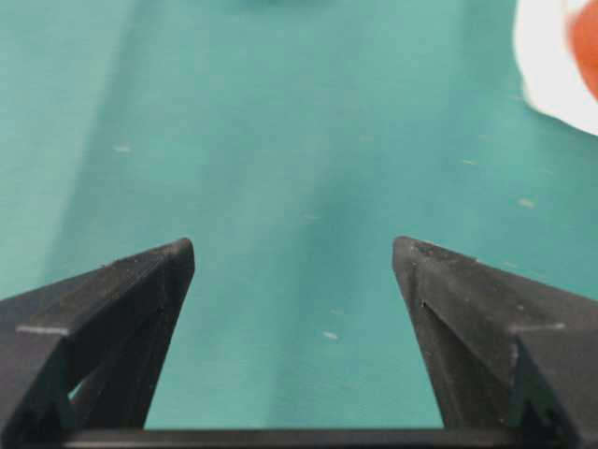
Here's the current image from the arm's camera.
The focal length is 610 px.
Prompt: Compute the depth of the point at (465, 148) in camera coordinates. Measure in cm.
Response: about 25.9 cm

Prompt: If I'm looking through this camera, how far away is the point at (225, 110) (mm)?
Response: about 242 mm

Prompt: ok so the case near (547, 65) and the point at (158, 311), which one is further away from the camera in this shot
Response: the case near (547, 65)

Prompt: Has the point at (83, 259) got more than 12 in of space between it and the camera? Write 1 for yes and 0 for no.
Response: 0

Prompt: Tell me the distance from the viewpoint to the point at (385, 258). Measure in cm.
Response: about 24.1 cm

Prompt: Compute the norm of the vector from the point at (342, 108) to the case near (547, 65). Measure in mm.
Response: about 100 mm

